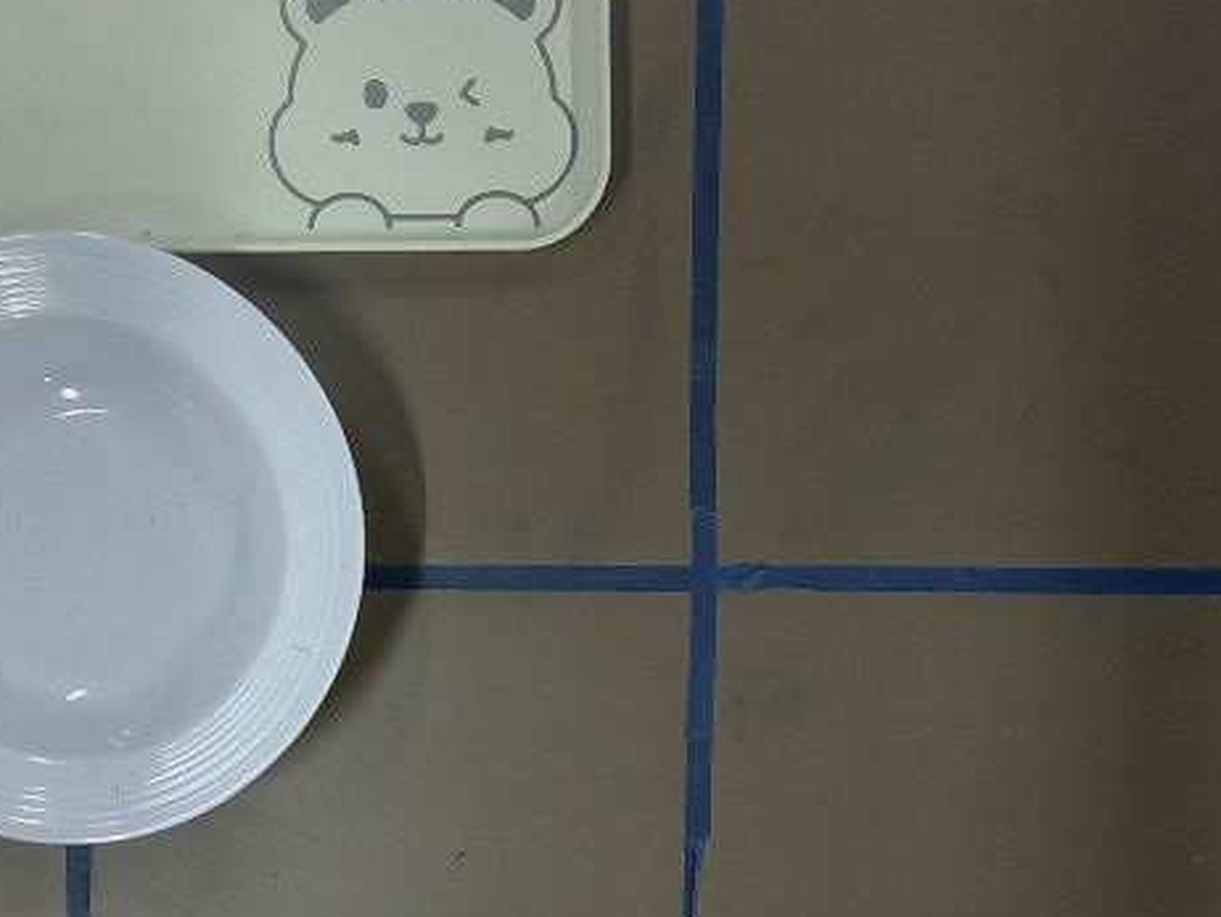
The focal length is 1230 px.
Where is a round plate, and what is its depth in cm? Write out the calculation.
Pixel: (62, 535)
Endpoints: (62, 233), (62, 841)
Size in the image = 841 - 233 = 608 px
Actual size ≈ 22.2 cm
Depth = focal length * actual size / size in the image = 1230 * 22.2 / 608 = 44.9 cm
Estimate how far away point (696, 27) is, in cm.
46.1
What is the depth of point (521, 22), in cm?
45.9
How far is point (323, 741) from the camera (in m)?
0.485
